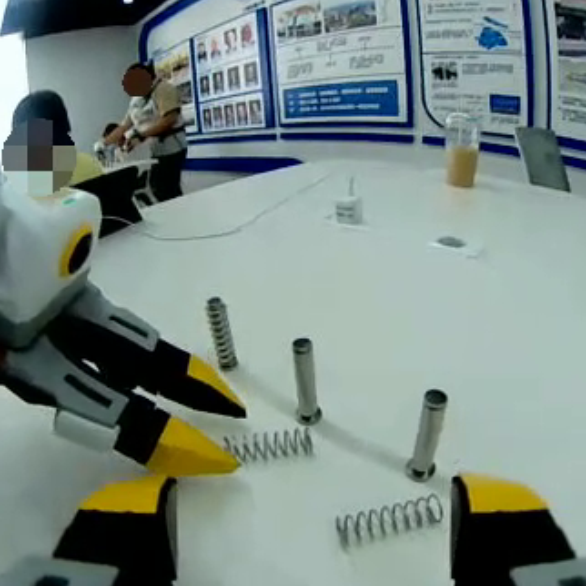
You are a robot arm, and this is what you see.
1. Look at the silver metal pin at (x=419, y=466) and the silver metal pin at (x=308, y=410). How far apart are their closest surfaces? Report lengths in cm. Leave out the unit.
6.6
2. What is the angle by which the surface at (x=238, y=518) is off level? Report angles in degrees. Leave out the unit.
0
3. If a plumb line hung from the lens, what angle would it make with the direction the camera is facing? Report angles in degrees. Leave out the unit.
63
